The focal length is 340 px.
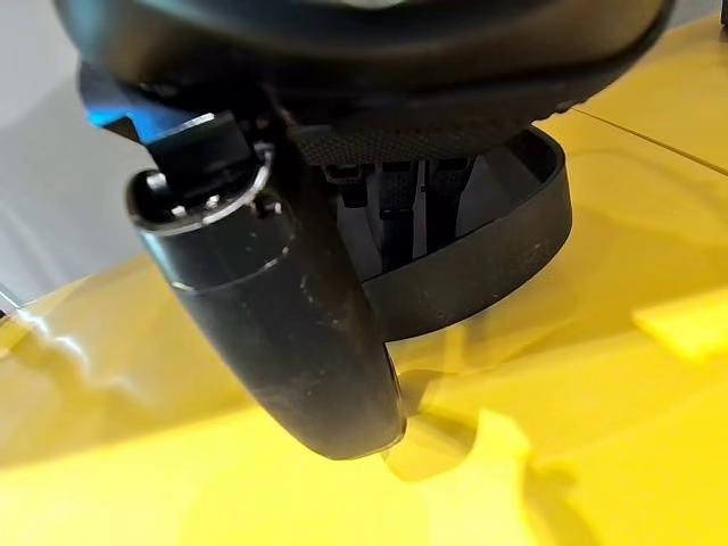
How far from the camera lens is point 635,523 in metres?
0.079

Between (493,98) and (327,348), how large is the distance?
5.3cm

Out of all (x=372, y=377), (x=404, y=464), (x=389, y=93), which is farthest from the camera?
(x=404, y=464)

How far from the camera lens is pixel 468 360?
13.0 centimetres

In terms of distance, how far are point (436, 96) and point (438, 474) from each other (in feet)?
0.341

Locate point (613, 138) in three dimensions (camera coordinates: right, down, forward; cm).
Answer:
(16.2, -9.5, 22.2)

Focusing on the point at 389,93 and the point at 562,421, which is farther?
the point at 562,421

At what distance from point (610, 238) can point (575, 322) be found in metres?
0.052

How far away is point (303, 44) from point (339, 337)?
0.051 meters

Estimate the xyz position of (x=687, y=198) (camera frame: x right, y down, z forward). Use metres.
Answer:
(0.144, -0.038, 0.152)

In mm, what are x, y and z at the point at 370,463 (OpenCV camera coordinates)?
(2, 60, 116)

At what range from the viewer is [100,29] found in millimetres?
43

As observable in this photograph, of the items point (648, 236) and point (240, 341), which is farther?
point (648, 236)

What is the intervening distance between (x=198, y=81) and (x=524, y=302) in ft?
0.432

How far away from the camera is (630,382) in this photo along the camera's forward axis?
10.4 cm

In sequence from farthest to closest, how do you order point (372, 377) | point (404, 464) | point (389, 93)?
1. point (404, 464)
2. point (372, 377)
3. point (389, 93)

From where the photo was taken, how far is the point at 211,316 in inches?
2.54

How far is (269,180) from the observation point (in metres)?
0.059

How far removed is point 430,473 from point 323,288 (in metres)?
0.075

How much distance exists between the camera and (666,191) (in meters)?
0.161

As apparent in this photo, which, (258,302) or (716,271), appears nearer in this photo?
(258,302)

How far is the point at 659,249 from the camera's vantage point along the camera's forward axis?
0.137 metres

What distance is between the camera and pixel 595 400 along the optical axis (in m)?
0.104
